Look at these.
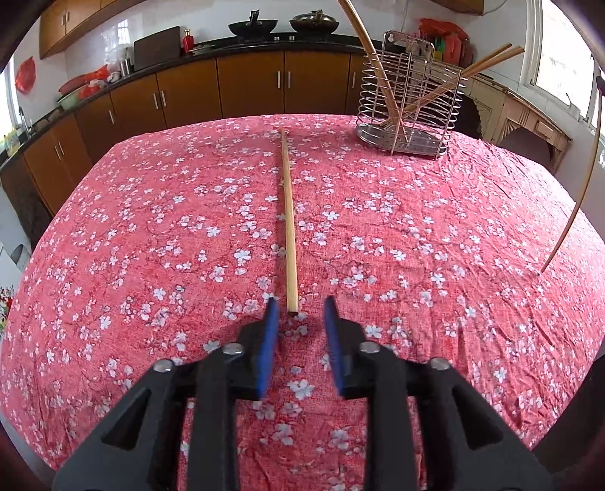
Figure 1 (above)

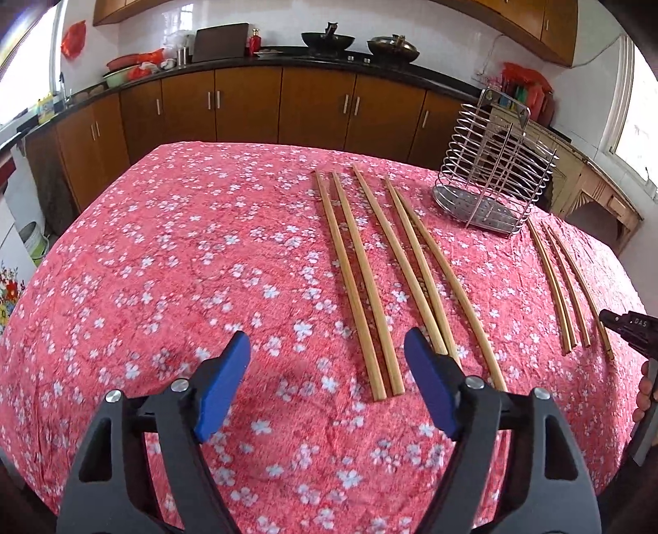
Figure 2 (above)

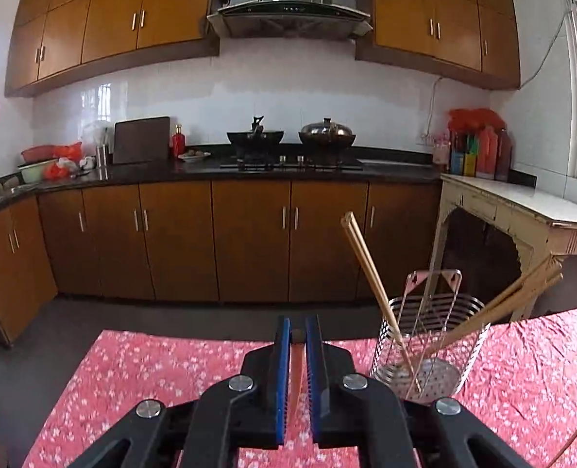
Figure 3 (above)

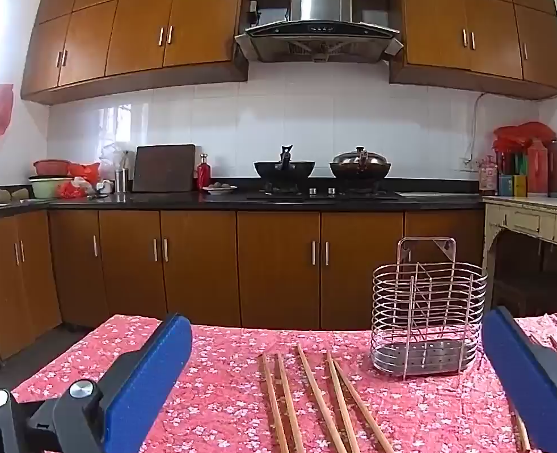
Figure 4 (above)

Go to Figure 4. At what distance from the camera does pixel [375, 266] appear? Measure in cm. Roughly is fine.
152 cm from the camera.
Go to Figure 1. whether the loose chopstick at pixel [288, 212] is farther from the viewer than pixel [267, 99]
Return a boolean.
false
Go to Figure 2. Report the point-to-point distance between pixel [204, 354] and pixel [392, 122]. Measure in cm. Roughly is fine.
138 cm or so.
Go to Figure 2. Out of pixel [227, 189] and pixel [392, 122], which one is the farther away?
Pixel [392, 122] is more distant.
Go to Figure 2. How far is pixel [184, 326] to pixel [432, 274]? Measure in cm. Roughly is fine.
I'd say 19 cm.
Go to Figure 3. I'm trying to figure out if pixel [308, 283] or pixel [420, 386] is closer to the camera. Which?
Pretty sure it's pixel [420, 386].
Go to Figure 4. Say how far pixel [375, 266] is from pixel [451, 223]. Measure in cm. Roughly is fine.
Just about 40 cm.
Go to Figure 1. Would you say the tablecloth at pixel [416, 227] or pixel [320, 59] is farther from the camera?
That's pixel [320, 59].
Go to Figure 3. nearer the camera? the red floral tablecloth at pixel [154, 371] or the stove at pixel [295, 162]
The red floral tablecloth, I think.
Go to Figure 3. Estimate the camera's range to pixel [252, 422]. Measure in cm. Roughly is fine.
Maybe 7 cm.
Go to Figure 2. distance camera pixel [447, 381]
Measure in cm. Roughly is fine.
7 cm, roughly.
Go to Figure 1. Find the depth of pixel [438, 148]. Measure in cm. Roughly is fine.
Roughly 27 cm from the viewpoint.
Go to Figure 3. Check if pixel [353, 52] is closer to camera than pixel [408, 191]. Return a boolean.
false
